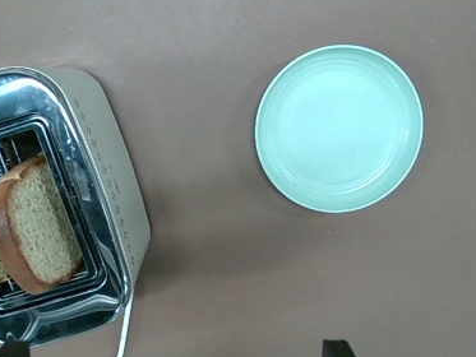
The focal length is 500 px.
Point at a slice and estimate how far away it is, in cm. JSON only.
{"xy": [28, 221], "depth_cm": 40.4}
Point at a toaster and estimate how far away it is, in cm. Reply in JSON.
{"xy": [5, 116], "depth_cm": 41.4}
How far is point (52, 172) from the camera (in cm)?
42.6
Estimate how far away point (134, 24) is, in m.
0.58
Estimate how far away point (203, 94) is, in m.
0.59
